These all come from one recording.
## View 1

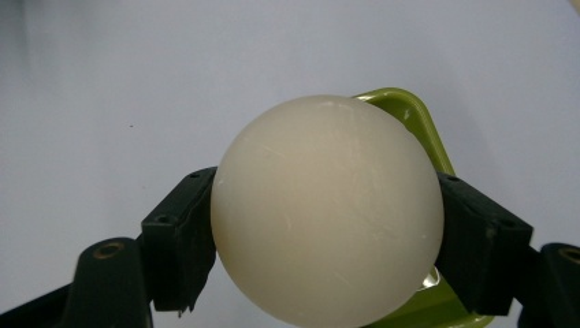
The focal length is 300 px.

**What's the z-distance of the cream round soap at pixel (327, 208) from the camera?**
~7.1 centimetres.

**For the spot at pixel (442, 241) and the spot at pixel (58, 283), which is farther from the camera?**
The spot at pixel (58, 283).

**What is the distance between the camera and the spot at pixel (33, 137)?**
~21.2 centimetres.

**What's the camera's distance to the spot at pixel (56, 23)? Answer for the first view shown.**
~23.8 centimetres.

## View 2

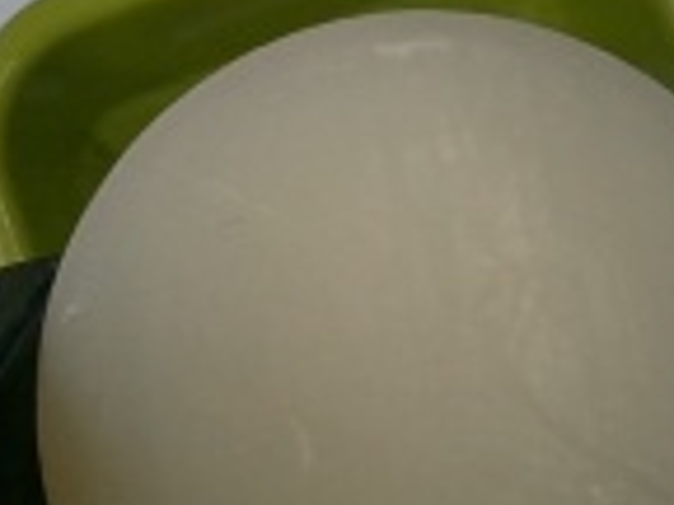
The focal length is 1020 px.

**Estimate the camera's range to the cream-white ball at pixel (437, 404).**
~7.1 centimetres.

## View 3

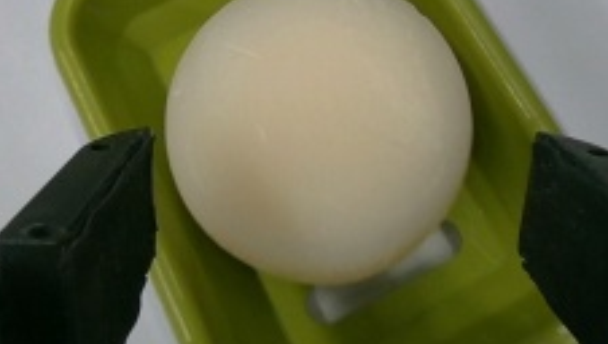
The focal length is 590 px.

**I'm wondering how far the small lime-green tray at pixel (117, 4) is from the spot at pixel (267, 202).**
~6.9 centimetres.

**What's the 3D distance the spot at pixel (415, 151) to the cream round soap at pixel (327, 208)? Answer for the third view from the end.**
~2.8 centimetres.

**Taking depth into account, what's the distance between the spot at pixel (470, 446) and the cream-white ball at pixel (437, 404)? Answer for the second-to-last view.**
~0.4 centimetres.

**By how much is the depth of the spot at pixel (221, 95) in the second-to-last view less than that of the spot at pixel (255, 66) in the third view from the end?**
13.9 centimetres.

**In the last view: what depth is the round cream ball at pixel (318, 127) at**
~11.8 centimetres.

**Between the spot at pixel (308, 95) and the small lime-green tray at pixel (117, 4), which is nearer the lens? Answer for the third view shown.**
The spot at pixel (308, 95).

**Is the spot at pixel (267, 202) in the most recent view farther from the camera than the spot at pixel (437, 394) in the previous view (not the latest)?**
Yep.

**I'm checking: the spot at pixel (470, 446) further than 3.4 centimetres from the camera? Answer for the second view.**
Yep.

